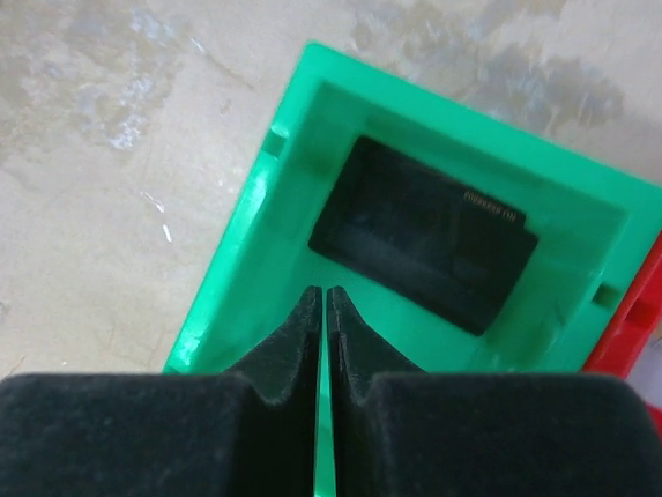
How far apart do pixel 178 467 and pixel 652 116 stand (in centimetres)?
23.4

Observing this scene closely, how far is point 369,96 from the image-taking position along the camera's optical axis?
14.0 cm

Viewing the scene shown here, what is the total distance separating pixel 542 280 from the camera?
178 millimetres

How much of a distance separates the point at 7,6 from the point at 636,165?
1.105 feet

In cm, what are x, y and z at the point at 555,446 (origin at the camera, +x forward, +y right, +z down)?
(3.1, 1.5, 1.4)

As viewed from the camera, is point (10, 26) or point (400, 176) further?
point (10, 26)

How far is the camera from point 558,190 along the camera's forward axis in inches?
5.59

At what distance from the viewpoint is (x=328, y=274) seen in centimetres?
22.5

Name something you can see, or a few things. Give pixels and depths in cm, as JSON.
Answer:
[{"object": "green bin", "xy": [253, 236], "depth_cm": 15.2}, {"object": "dark card", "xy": [424, 236], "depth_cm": 21.2}]

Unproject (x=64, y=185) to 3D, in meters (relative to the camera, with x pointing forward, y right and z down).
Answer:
(0.253, -0.151, -0.036)

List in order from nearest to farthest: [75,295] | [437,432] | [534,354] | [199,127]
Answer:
[437,432]
[534,354]
[199,127]
[75,295]

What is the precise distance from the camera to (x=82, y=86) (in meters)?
0.246

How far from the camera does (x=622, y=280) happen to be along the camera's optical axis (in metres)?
0.132

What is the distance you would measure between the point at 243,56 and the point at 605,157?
0.585 ft

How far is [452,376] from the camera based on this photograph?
0.113 feet

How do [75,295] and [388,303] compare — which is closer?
[388,303]

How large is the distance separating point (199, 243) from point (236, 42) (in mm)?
105

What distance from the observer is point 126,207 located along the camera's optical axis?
9.69 inches
